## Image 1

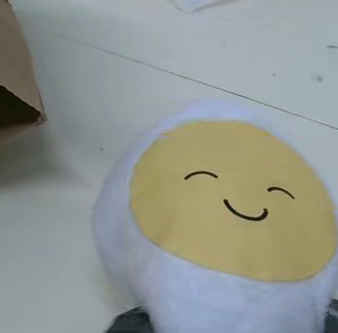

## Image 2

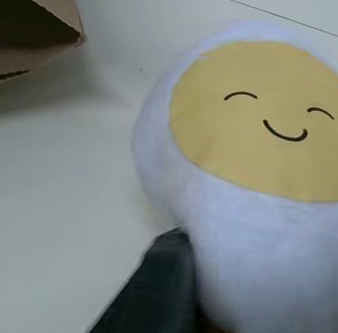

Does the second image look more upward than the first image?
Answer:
No
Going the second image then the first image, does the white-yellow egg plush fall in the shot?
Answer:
Yes
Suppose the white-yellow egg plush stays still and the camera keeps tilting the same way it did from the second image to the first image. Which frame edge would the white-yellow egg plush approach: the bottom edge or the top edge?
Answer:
The bottom edge
